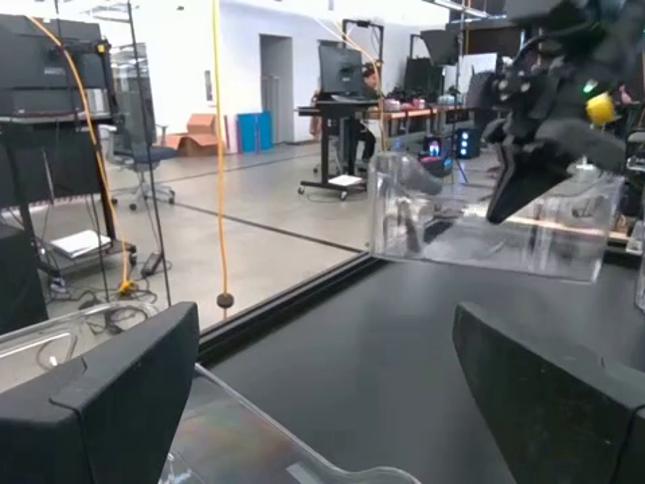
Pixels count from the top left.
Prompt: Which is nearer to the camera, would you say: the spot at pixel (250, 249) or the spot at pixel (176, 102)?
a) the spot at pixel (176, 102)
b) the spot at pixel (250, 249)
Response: b

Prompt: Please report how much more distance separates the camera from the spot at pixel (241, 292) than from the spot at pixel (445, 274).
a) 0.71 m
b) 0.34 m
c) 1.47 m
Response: c

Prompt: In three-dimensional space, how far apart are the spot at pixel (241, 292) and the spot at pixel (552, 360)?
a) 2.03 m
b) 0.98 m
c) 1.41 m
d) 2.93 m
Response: a

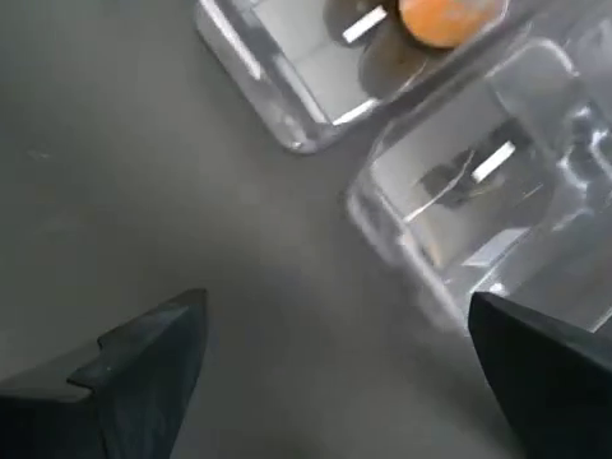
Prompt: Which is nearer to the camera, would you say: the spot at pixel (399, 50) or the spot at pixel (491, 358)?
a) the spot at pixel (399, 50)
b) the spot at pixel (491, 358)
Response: b

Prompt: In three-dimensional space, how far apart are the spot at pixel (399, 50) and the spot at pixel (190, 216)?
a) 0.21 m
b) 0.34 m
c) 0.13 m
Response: a

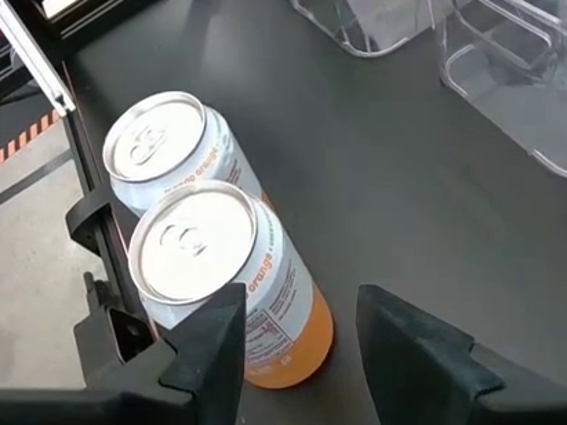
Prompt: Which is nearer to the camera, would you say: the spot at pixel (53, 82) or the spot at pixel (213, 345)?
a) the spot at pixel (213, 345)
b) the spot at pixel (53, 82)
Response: a

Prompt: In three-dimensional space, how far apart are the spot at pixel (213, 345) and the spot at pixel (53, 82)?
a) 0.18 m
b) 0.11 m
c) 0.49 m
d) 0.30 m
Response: c

